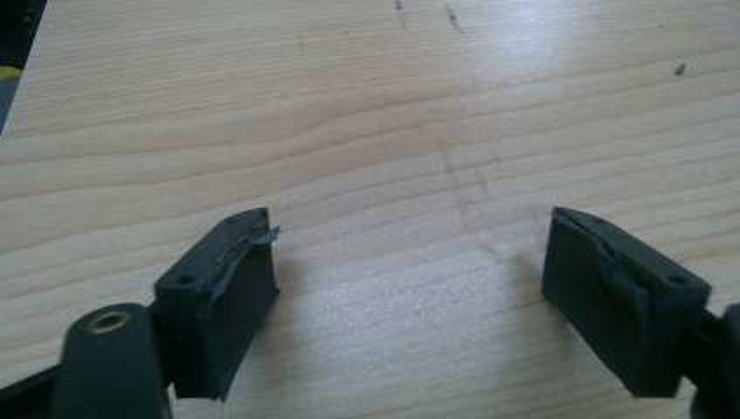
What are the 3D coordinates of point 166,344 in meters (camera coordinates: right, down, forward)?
(-0.033, 0.022, 0.061)

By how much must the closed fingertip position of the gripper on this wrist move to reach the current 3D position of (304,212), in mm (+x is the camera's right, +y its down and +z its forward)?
(-30, -7, 4)

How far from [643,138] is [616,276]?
0.085 meters

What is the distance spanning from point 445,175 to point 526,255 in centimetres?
3.5

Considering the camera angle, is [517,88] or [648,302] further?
[517,88]

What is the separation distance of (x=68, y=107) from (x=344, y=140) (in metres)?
0.102

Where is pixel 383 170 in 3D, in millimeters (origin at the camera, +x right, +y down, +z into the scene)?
(4, -13, 124)

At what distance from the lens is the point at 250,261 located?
76mm

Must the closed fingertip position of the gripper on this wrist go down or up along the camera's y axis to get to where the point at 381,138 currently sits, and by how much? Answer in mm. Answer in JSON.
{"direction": "up", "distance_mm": 32}

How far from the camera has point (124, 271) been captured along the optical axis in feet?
0.357

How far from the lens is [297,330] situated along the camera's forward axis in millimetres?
102

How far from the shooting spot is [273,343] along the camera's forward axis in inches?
3.96

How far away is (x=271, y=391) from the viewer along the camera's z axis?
95mm

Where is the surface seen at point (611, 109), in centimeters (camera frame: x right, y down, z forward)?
(8.7, -3.6, 13.5)

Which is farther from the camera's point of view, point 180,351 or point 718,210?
point 718,210

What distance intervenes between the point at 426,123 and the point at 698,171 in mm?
90

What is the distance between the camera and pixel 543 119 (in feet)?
0.437

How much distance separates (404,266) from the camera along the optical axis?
0.360 ft

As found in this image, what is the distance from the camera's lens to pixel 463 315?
0.104m

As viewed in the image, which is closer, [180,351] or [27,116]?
[180,351]

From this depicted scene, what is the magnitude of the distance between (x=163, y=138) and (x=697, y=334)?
14.9cm

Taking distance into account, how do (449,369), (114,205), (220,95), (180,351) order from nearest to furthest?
(180,351) < (449,369) < (114,205) < (220,95)

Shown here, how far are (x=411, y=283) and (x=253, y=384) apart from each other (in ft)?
0.160

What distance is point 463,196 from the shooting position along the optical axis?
4.72 inches

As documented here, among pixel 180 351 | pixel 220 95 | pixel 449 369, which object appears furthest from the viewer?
pixel 220 95

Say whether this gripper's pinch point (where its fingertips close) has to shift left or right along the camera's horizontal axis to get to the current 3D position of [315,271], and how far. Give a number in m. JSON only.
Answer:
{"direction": "left", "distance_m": 0.025}

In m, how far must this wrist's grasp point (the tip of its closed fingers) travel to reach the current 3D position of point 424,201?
0.014
